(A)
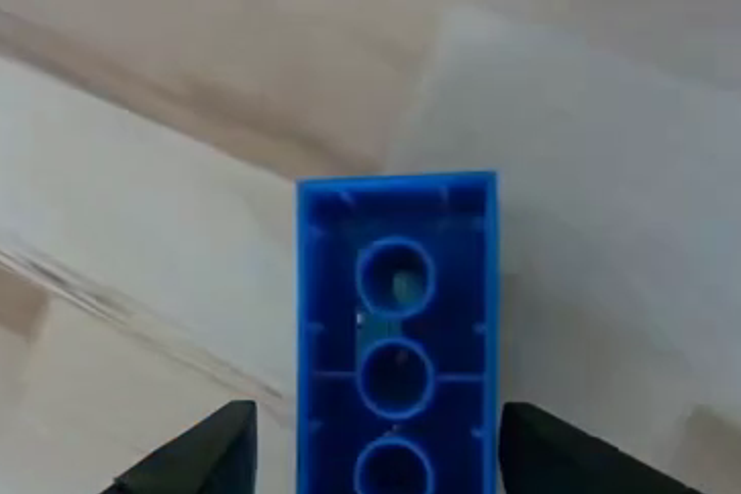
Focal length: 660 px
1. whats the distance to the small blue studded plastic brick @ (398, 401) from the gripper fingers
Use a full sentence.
Measured from the fingertips, the small blue studded plastic brick @ (398, 401) is 1.3 cm away.
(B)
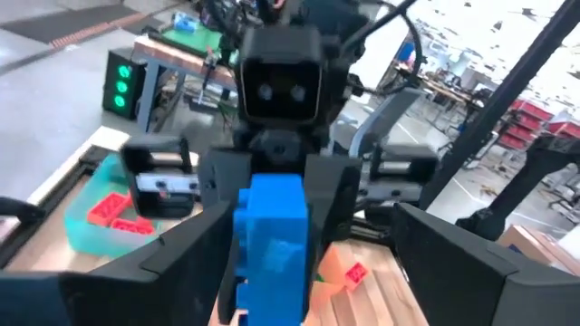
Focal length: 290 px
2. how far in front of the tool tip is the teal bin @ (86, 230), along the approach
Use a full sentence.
Counting only the direction the gripper points, the teal bin @ (86, 230) is ahead of the jaw tips by 26.4 cm.
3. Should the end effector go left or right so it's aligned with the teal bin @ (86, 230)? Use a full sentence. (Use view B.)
Relative to the gripper, the teal bin @ (86, 230) is on the left.
